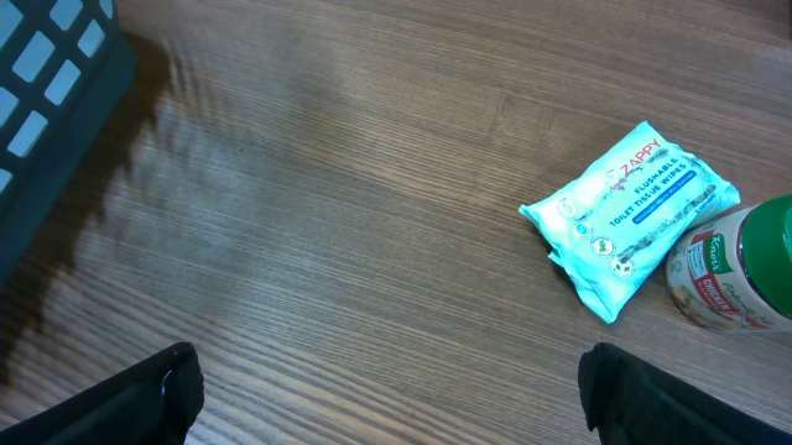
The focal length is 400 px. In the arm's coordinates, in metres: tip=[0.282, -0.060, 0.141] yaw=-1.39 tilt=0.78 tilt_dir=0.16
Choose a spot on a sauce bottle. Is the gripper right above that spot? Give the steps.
Sauce bottle: at (730, 260)
Going straight down, the gripper lands at: (388, 362)
Offset right in the picture ≈ 0.176 m
Offset up in the picture ≈ 0.050 m
Picture right, in the arm's axes = (cos(yaw), sin(yaw)) = (cos(-1.39), sin(-1.39)) = (0.180, -0.984)
Picture up, in the arm's axes = (-sin(yaw), cos(yaw)) = (0.984, 0.180)
Move = offset right × picture right + offset up × picture up = 0.176 × (0.180, -0.984) + 0.050 × (0.984, 0.180) = (0.081, -0.164) m
New position = tip + move = (0.282, -0.060) + (0.081, -0.164) = (0.363, -0.224) m
Length of the move = √(0.081² + (-0.164)²) = 0.183 m
Lined up (within 0.02 m)? 0.183 ≥ 0.02, so no
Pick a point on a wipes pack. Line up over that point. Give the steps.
Wipes pack: at (611, 221)
Going straight down, the gripper lands at: (388, 362)
Offset right in the picture ≈ 0.135 m
Offset up in the picture ≈ 0.082 m
Picture right, in the arm's axes = (cos(yaw), sin(yaw)) = (cos(-1.39), sin(-1.39)) = (0.180, -0.984)
Picture up, in the arm's axes = (-sin(yaw), cos(yaw)) = (0.984, 0.180)
Move = offset right × picture right + offset up × picture up = 0.135 × (0.180, -0.984) + 0.082 × (0.984, 0.180) = (0.105, -0.118) m
New position = tip + move = (0.282, -0.060) + (0.105, -0.118) = (0.387, -0.178) m
Length of the move = √(0.105² + (-0.118)²) = 0.158 m
Already lined up (within 0.02 m)? 0.158 ≥ 0.02, so no
